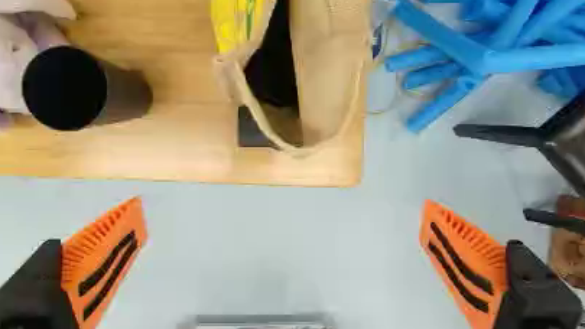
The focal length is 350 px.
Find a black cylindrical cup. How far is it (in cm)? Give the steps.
Position in the image: (74, 90)
Edge pixels: (86, 52), (86, 126)
Apparent size = 126 - 52 = 74 px
Physical size ~ 8.7 cm
Depth = focal length * physical size / apparent size = 350 * 8.7 / 74 = 41.1 cm
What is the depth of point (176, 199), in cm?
121.5
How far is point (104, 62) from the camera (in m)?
0.370
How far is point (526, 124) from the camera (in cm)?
126.4
